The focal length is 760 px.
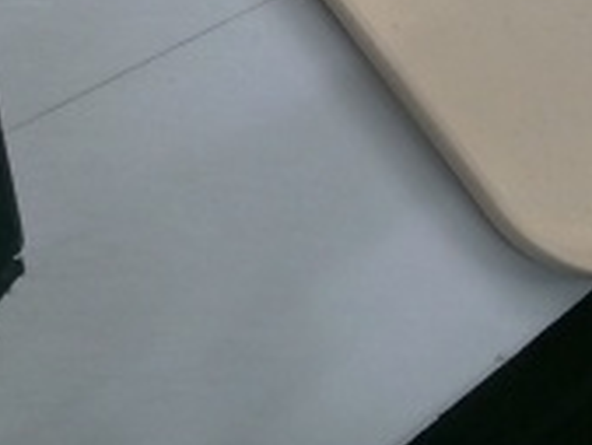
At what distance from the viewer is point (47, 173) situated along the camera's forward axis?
170mm

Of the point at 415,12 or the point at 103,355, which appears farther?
the point at 415,12

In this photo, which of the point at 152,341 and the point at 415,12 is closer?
the point at 152,341

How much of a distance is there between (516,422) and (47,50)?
17.9 centimetres

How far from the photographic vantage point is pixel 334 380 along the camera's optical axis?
0.553ft

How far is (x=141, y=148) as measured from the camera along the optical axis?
176mm

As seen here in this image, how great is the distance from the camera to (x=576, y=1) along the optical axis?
208 millimetres

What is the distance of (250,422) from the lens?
0.163 meters

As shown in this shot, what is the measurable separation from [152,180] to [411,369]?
72 millimetres

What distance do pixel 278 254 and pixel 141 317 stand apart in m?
0.033

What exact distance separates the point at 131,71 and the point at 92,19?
0.016m

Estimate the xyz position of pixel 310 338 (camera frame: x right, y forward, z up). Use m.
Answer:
(0.003, 0.170, -0.025)

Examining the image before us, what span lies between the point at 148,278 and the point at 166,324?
11 millimetres

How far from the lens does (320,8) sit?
7.73 inches

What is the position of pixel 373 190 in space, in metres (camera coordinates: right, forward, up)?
(0.019, 0.184, 0.008)

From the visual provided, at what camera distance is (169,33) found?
0.185 m

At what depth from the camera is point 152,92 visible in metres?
0.180

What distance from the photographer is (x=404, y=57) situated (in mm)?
192

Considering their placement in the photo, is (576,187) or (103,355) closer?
(103,355)

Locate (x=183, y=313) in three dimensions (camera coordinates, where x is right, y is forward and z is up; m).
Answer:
(-0.024, 0.167, -0.019)

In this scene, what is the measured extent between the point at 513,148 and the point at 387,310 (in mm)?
54
